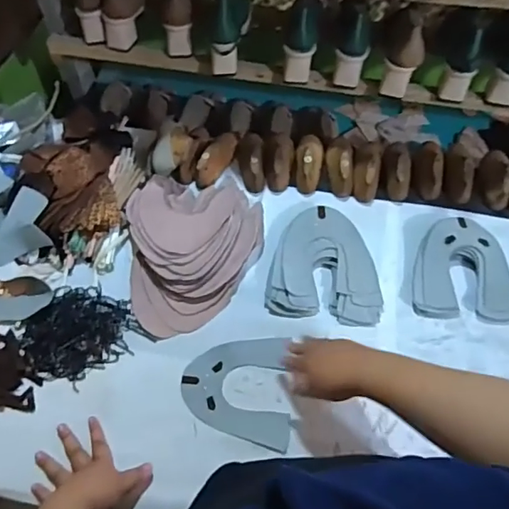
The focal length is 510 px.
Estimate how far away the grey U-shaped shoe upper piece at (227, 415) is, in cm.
74.7
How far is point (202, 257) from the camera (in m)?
0.830
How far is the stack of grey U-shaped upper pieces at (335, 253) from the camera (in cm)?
84.0
